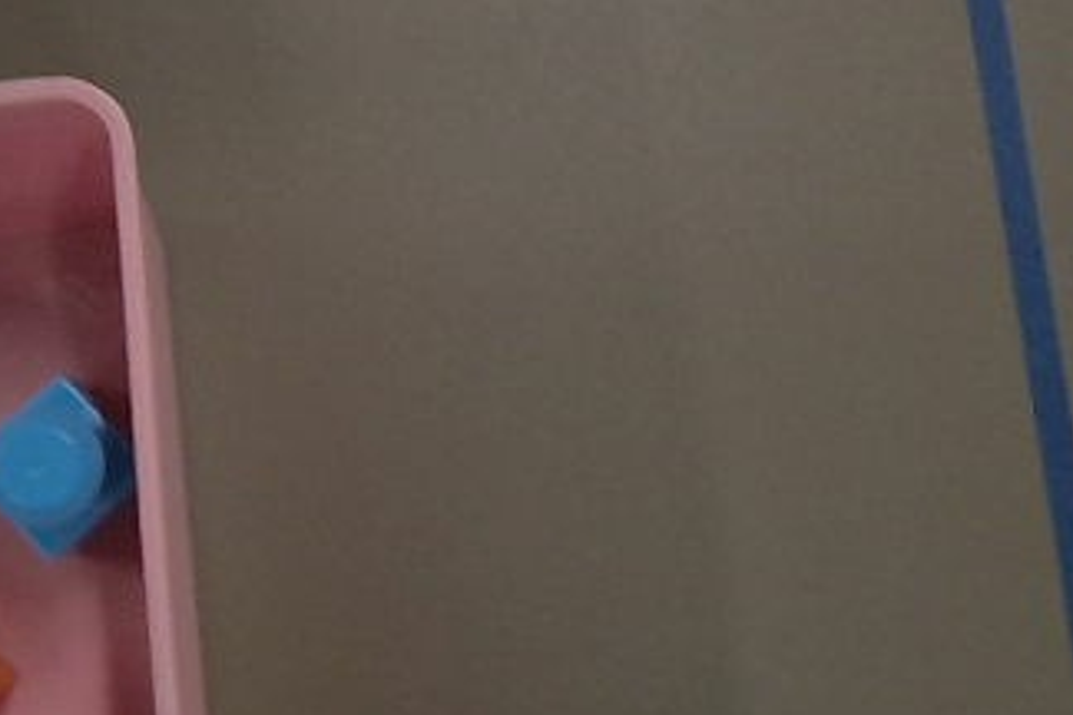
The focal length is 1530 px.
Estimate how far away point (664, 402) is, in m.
0.400
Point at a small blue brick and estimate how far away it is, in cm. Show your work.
Position in the image: (57, 468)
Endpoints: (11, 420), (107, 516)
Apparent size = √((107 − 11)² + (516 − 420)²) = 136 px
Real size ≈ 3.0 cm
Distance from the camera = focal length × real size ÷ apparent size = 1530 × 3.0 ÷ 136 = 33.8 cm
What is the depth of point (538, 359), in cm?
40.1
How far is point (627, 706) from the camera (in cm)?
38.7
